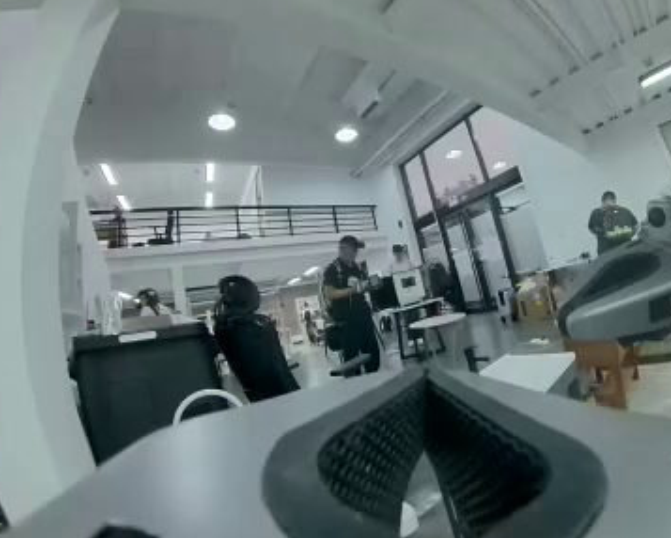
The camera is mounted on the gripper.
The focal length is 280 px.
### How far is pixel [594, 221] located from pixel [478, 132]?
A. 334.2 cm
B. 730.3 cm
A

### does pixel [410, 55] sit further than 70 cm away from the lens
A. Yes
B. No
A

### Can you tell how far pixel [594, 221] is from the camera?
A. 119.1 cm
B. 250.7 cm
B

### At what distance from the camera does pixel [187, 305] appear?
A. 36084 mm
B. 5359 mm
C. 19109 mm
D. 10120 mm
B

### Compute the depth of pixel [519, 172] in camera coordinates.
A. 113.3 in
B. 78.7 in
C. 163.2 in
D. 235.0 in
C

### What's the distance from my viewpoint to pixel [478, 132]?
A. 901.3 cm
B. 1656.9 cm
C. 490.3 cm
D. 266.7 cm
C

